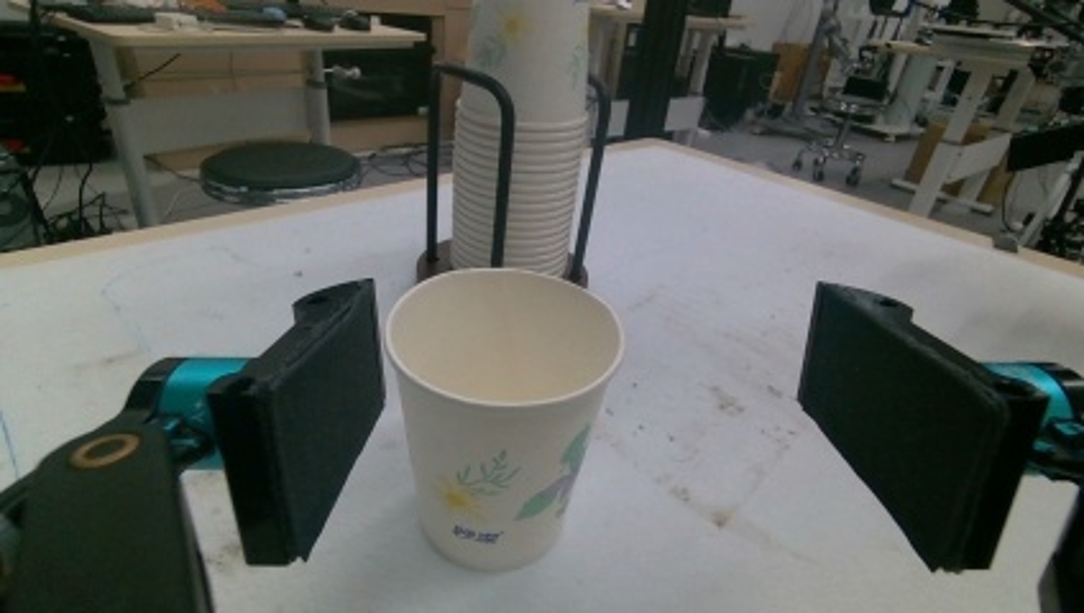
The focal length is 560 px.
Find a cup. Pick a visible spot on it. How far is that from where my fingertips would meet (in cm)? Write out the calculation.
Where the fingertips would meet: at (589, 342), depth ≈ 11.4 cm
Cup: at (502, 338), depth ≈ 19.7 cm
Forward = object depth − fingertip depth = 19.7 − 11.4 = 8.3 cm
Right of the fingertips ≈ -2.4 cm
Down from the fingertips ≈ 0.4 cm
Distance = √(forward² + right² + down²) = √(8.3² + (-2.4)² + 0.4²) = 8.6 cm
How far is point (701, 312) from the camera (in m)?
0.35
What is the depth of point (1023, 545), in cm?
21.7
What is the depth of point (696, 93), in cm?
277.3
